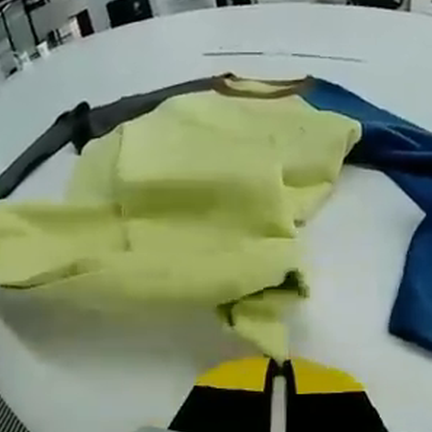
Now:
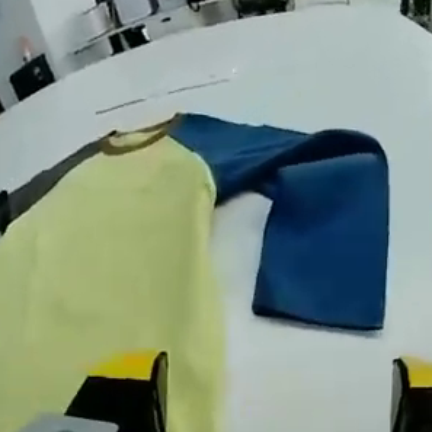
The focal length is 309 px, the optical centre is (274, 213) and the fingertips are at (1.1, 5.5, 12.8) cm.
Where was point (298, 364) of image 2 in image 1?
[427, 401]
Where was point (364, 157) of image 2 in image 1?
out of view
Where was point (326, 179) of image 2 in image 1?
out of view
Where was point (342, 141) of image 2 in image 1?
out of view
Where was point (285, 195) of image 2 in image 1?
out of view
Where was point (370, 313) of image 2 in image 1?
out of view
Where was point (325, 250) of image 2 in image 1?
out of view
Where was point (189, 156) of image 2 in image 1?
[322, 121]
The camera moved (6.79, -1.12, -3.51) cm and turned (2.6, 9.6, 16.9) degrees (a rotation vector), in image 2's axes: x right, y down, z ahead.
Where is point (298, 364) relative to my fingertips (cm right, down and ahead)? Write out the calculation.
In image 1: (427, 401)
Lens distortion: too large to triangulate
Depth by eye ≈ 16.7 cm
Right of the camera ≈ 1.5 cm
Down from the camera ≈ 8.9 cm
Offset = (right, down, depth) - fingertips = (1.5, 8.9, 16.7) - (1.1, 5.5, 12.8) = (0.4, 3.4, 3.9) cm
Between the fingers? no
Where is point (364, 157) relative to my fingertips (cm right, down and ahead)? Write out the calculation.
In image 1: out of view, so can't triangulate
Depth by eye ≈ 27.4 cm
Right of the camera ≈ 8.4 cm
Down from the camera ≈ -5.2 cm
Offset = (right, down, depth) - fingertips = (8.4, -5.2, 27.4) - (1.1, 5.5, 12.8) = (7.3, -10.7, 14.6) cm
Between the fingers? no
